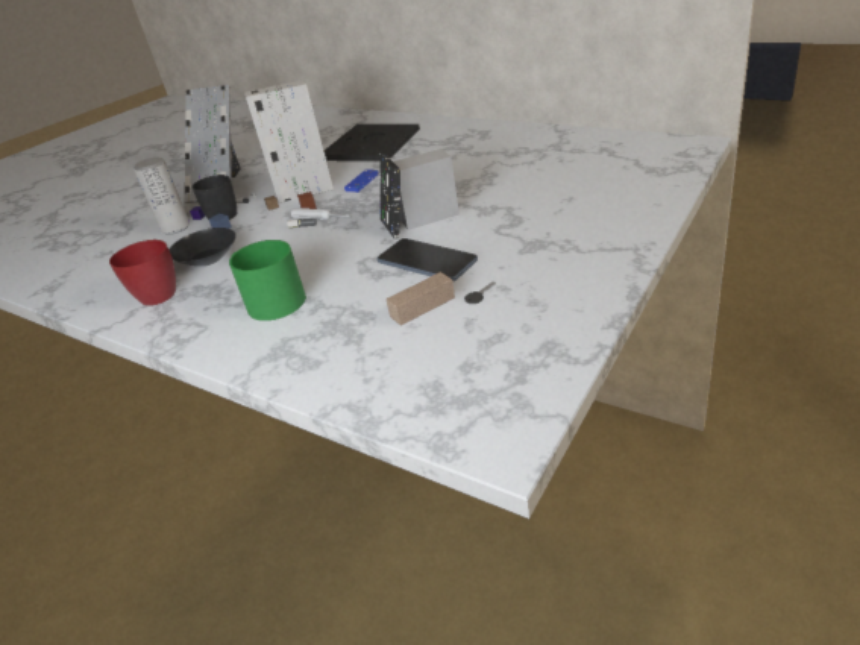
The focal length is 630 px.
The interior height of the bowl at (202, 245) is 2.6 centimetres.
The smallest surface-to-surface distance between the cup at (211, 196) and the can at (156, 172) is 2.6 centimetres.
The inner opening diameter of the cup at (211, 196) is 6.5 centimetres.
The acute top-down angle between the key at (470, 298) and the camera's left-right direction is 54°.
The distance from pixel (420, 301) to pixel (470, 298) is 7.3 centimetres.
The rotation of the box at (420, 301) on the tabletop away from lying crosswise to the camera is 33°.
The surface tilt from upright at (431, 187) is 0°.
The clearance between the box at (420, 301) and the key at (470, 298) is 1.4 centimetres.
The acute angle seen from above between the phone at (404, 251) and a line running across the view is 36°.
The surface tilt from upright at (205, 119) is 47°.
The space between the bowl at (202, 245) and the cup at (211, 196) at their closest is 7.9 centimetres.
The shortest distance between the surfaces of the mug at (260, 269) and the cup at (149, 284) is 9.9 centimetres.
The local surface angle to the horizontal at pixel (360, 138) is 2°.
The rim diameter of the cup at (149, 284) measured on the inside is 7.9 centimetres.
